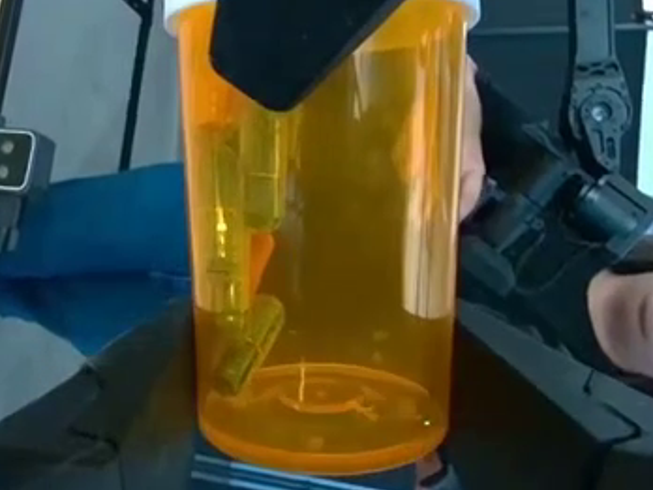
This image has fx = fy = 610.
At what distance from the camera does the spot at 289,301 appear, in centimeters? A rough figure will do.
8 centimeters

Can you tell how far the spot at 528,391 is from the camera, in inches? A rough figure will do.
3 inches

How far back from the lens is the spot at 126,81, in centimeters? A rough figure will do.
206 centimeters

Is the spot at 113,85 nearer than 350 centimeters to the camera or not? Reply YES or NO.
YES

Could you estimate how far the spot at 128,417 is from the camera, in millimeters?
63 millimeters

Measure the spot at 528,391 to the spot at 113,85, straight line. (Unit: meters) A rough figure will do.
2.12 meters

